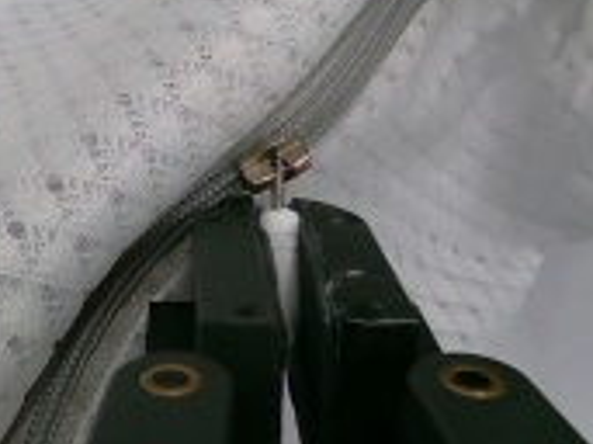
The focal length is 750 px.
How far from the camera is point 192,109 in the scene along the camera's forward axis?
97 mm

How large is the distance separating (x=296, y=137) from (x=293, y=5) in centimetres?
2.1

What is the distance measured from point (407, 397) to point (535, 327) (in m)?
0.125

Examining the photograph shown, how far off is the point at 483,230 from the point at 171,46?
0.349 ft

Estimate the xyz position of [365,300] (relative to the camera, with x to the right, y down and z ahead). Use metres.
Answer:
(0.007, 0.009, 0.083)

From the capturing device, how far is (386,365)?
3.13 inches

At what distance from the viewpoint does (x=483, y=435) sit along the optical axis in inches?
2.61

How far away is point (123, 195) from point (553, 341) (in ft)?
0.437

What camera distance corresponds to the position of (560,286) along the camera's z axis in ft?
0.651

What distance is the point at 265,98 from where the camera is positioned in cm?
10.6

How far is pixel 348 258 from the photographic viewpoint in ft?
0.304

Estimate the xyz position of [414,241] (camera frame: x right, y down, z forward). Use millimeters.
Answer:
(26, 4, 174)

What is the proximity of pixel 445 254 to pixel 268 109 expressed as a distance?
0.083 m

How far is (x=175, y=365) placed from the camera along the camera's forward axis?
0.241 feet

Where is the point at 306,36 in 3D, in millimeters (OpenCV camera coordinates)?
(1, -27, 111)

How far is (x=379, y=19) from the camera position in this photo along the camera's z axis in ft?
0.439

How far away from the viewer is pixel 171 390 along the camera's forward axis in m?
0.070
